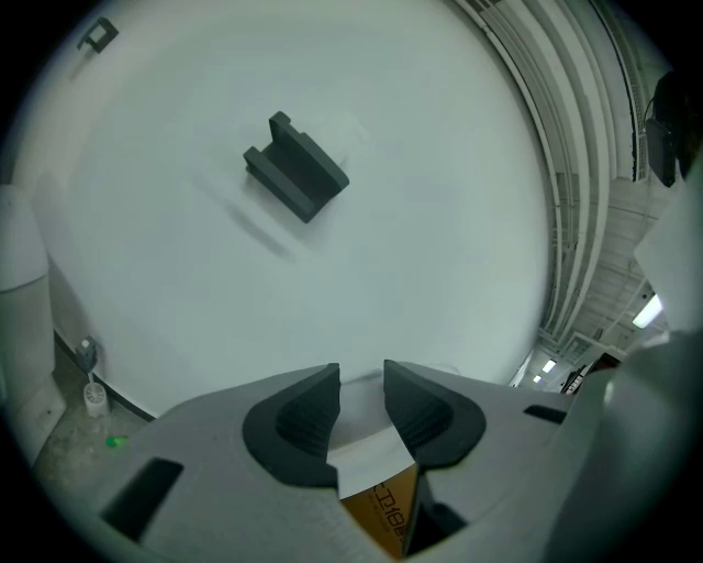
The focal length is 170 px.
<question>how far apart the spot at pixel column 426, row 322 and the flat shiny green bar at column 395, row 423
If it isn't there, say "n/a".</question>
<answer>n/a</answer>
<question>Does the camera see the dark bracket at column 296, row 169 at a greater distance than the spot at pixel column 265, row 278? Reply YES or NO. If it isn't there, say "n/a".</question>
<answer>NO.</answer>
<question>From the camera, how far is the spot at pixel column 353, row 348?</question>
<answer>46.9 cm.</answer>
